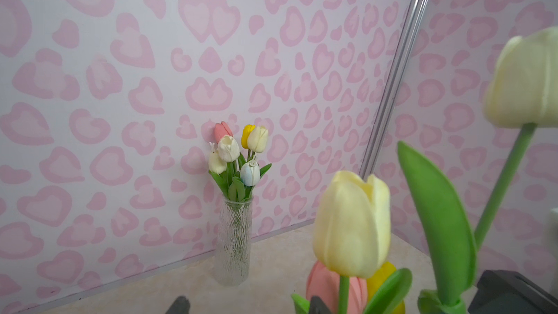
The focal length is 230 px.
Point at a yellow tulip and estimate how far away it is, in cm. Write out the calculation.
Position in the image: (353, 220)
Edges: (345, 275), (360, 178)
Size in pixels = √((360 − 345)² + (275 − 178)²) = 98 px
Physical size ≈ 4.0 cm
Depth = focal length × physical size ÷ size in pixels = 230 × 4.0 ÷ 98 = 9.4 cm
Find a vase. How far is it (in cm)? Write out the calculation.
Position in the image: (231, 259)
Edges: (217, 240), (250, 242)
Size in pixels = √((250 − 217)² + (242 − 240)²) = 33 px
Physical size ≈ 7.2 cm
Depth = focal length × physical size ÷ size in pixels = 230 × 7.2 ÷ 33 = 50.2 cm
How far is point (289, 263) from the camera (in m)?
0.60
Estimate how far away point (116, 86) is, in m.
0.40
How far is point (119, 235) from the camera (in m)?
0.49
